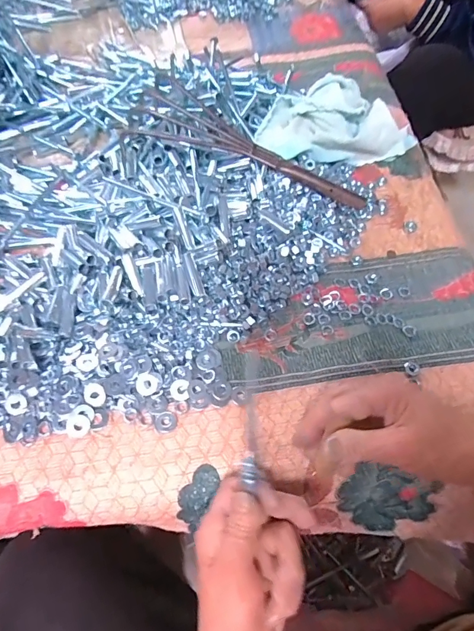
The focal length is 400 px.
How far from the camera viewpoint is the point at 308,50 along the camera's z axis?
0.675 metres

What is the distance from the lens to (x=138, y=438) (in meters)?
0.346

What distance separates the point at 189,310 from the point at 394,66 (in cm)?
68.9

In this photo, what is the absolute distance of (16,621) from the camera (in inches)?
11.85

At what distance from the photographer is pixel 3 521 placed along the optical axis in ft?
1.054

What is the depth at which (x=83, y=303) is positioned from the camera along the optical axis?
0.398 meters

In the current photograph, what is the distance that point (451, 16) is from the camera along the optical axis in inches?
27.24

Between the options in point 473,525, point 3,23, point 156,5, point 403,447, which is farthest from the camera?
point 156,5

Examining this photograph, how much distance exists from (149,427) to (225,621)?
6.01 inches

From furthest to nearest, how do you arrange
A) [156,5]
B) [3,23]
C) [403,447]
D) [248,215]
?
1. [156,5]
2. [3,23]
3. [248,215]
4. [403,447]

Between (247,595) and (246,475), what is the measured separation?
0.248ft

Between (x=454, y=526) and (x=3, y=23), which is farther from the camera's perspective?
(x=3, y=23)

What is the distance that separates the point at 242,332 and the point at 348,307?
0.118 metres

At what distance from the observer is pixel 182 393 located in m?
0.368

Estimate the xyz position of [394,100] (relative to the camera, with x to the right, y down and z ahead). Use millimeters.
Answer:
(243, -331, 613)

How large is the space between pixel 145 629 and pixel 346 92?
23.44 inches

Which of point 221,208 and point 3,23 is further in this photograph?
point 3,23

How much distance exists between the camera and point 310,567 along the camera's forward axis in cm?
55.7

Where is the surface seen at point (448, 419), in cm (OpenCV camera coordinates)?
(13.9, 6.8, 26.3)

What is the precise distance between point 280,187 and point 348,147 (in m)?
0.101

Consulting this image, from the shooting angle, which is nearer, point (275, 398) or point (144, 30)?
point (275, 398)

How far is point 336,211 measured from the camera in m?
0.470

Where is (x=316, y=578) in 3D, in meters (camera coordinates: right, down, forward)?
(0.110, 0.364, 0.553)
